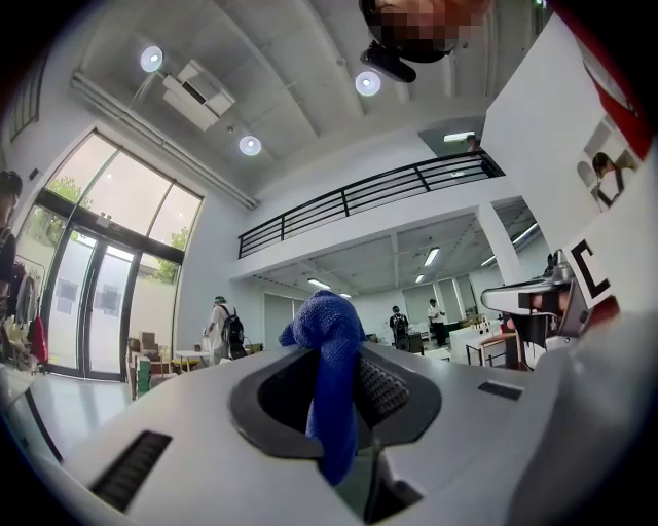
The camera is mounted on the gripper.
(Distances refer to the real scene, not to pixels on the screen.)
[request] Determine the distance from the spot at x=446, y=192 to the spot at x=391, y=147. A rough figure will do.
[reply] 193 cm
[request] Estimate depth: the spot at x=262, y=203. A rough figure will do.
[reply] 437 cm
[request] how far away is the spot at x=392, y=182 from the camera in this shot
A rough figure will do.
[reply] 283 cm
[request] In the actual world, the spot at x=240, y=294 is how far from the spot at x=392, y=182? A rough figure will do.
[reply] 467 cm
[request] What is the distance between the spot at x=262, y=203 and the spot at x=256, y=271, measured point to point? A rough figure will do.
[reply] 226 cm
[request] Work out how much farther the spot at x=240, y=294 lies from the camera than the spot at x=391, y=147 does. A rough figure will do.
[reply] 90 cm
[request] Need to know if the spot at x=381, y=229 is further from the camera than the spot at x=256, y=271. Return a boolean.
[reply] false
[request] i need the depth for the spot at x=446, y=192
A rough figure will do.
[reply] 208 cm
